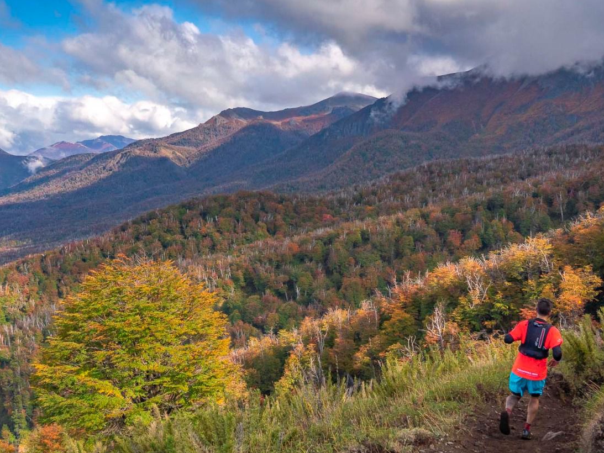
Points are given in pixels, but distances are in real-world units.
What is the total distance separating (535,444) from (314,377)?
339 cm

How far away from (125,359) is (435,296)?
3997 centimetres

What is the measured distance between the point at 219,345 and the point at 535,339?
15.4m

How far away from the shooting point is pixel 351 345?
52.6 metres

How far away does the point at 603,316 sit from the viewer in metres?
7.60

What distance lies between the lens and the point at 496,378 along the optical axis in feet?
21.9

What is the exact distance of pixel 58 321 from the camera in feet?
54.8

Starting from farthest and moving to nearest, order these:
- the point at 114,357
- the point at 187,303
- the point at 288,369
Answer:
the point at 288,369, the point at 187,303, the point at 114,357

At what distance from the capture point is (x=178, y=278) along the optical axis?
1987 centimetres

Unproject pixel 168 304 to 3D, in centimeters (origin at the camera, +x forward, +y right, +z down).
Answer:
(1792, -569, 341)

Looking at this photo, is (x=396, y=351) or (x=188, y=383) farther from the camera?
(x=396, y=351)

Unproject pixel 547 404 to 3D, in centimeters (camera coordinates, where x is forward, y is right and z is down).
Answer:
(624, 377, 274)

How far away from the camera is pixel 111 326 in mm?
15644

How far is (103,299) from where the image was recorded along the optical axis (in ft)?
54.2

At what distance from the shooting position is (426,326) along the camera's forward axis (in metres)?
39.4

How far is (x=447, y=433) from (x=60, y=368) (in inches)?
578

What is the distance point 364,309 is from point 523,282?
27538mm

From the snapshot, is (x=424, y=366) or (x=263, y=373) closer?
(x=424, y=366)

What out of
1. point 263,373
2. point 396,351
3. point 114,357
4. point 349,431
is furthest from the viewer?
point 263,373

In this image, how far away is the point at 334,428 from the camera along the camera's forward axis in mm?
4973

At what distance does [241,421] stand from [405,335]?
42.4m

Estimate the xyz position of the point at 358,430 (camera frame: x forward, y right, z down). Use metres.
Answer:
(4.72, 0.66, 2.37)

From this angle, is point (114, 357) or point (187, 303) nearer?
point (114, 357)
